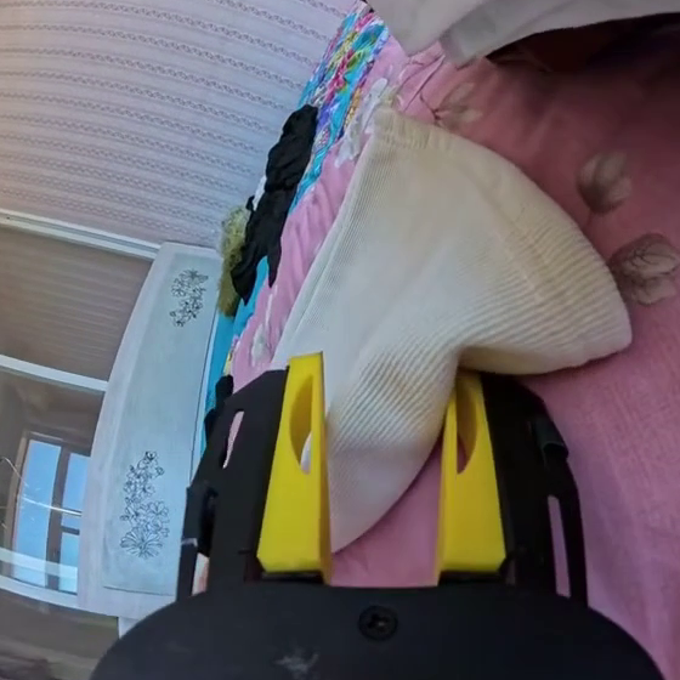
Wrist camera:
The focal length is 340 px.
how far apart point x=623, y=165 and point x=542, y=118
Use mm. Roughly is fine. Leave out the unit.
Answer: 56
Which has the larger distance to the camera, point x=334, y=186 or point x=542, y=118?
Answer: point x=334, y=186
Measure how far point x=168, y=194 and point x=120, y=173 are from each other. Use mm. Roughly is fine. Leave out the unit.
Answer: 276
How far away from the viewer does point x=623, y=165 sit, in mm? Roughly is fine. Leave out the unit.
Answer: 85
